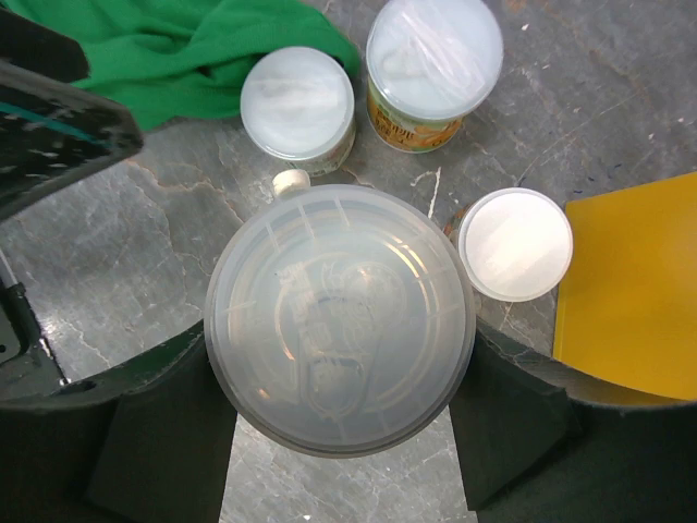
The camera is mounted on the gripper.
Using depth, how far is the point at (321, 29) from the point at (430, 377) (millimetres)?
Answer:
260mm.
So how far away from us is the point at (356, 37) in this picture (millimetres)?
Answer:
317mm.
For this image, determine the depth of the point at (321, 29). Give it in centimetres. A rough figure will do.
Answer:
28cm.
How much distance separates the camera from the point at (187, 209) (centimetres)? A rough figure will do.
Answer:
32cm.
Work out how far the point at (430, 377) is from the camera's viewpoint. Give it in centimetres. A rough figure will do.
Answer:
10cm.
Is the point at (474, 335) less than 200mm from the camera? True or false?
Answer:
True.
